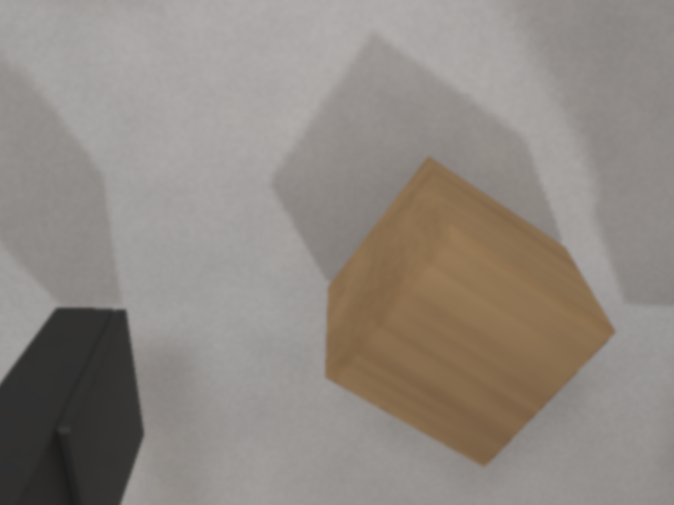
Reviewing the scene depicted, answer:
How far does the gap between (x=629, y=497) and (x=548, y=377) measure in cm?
5.5

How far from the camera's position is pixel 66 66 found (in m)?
0.104

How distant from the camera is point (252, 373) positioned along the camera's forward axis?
0.126m

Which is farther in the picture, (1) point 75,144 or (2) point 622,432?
(2) point 622,432

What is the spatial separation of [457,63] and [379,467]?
0.069 meters

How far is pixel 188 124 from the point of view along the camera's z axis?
0.107 metres

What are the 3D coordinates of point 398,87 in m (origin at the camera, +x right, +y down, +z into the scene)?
(0.008, -0.022, 0.105)

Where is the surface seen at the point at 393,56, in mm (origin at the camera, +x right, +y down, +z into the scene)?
(7, -26, 103)

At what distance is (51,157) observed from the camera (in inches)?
4.32

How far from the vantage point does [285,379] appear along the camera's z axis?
126 mm

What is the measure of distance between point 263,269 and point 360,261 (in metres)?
0.016

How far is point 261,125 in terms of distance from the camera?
0.107 m

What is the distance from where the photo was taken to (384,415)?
5.09 inches

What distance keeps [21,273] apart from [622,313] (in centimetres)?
9.1

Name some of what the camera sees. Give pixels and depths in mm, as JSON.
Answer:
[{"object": "block", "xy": [459, 316], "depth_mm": 92}]

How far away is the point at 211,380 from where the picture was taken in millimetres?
126
